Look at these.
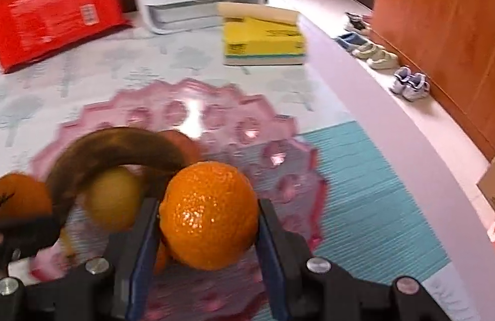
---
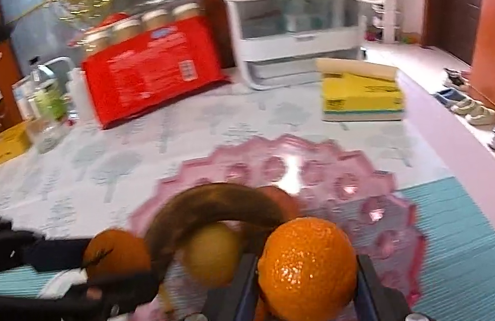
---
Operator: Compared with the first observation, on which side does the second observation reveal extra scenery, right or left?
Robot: left
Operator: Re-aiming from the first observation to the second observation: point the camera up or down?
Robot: up
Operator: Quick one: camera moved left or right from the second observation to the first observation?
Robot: right
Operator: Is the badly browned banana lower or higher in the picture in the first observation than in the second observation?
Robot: higher
